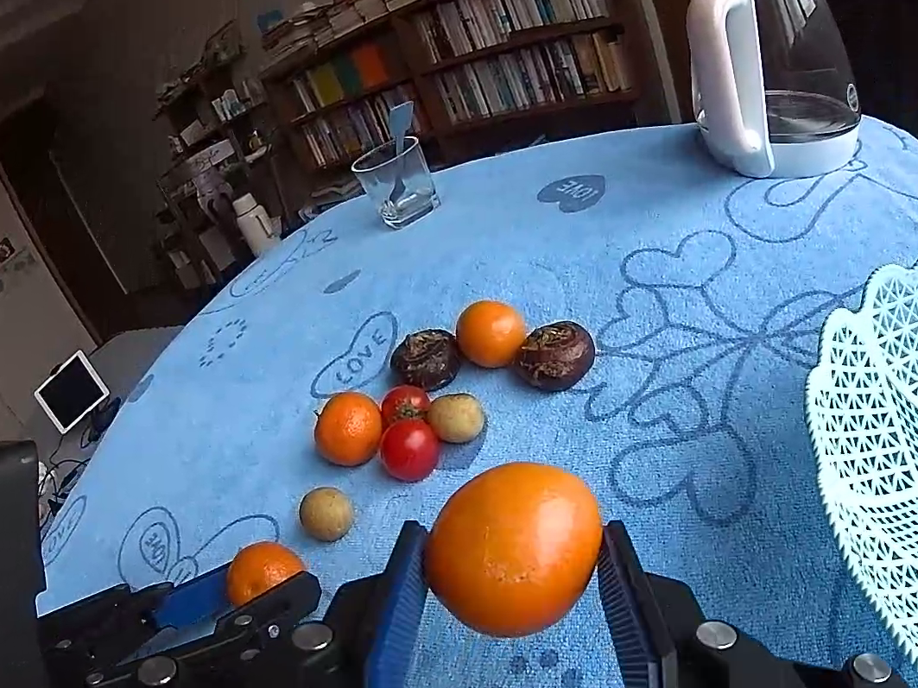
i wonder if the orange is wider than 7.1 cm
No.

Please determine how far apart the orange located at (513, 548) and the empty lattice basket located at (904, 443) are. (in cm)
17.0 cm.

Which is closer: the empty lattice basket, the orange?
The orange.

